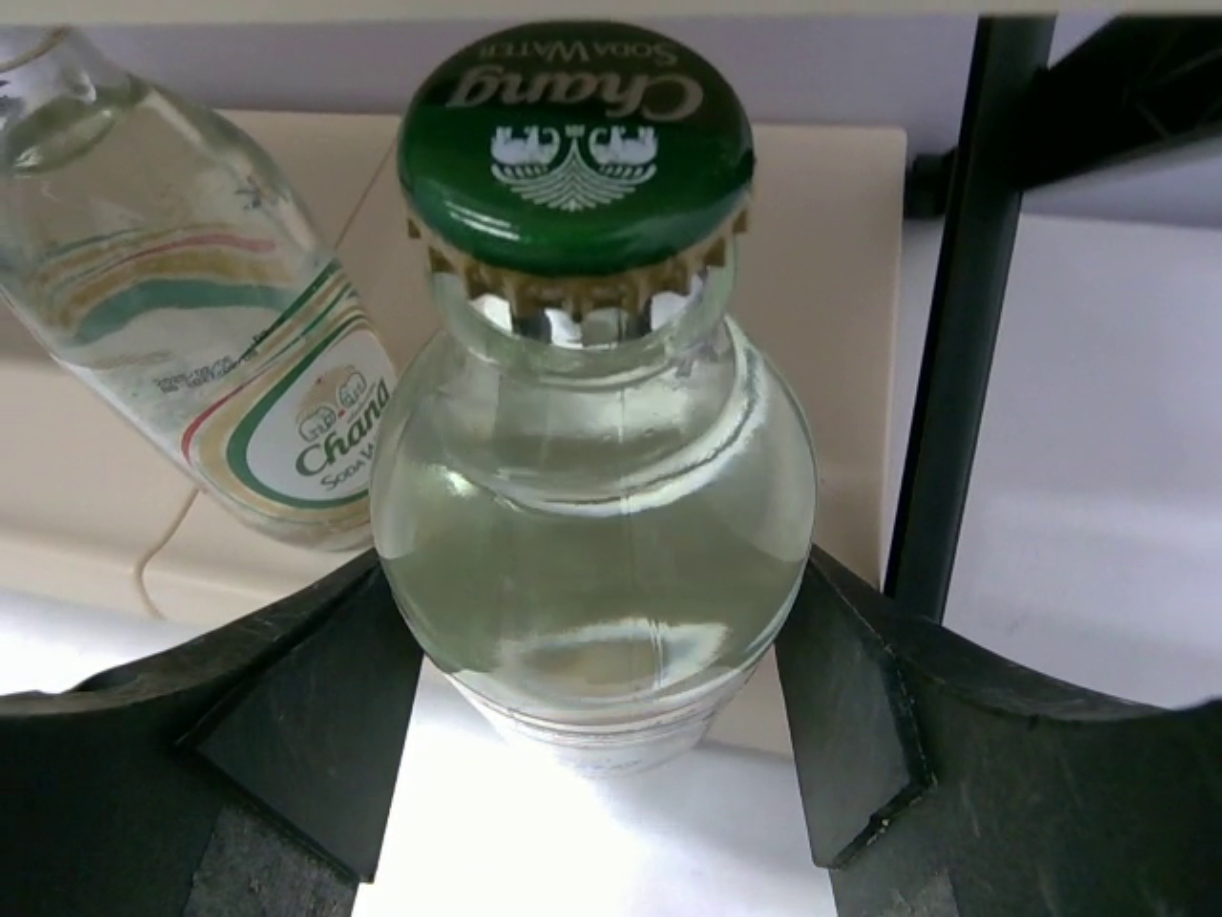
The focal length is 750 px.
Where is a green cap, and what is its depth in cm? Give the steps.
Location: (569, 148)
Endpoints: (400, 149), (751, 149)
Size in the image = 751 − 400 = 351 px
Physical size ≈ 3.1 cm
Depth = focal length × physical size ÷ size in the image = 750 × 3.1 ÷ 351 = 6.6 cm
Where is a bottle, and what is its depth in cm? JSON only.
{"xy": [167, 266], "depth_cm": 14.9}
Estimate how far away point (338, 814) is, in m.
0.100
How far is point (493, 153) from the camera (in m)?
0.064
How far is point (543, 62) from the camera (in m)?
0.069
